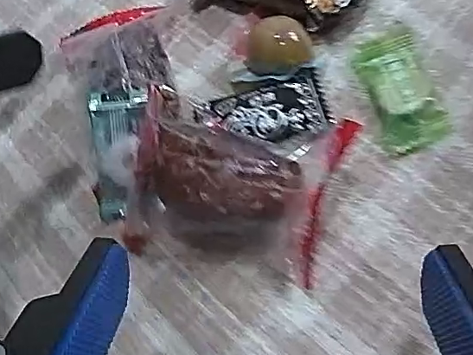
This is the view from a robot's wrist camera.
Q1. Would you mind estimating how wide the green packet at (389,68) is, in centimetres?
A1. 2.3 cm

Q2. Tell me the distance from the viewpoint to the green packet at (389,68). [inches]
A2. 7.7 in

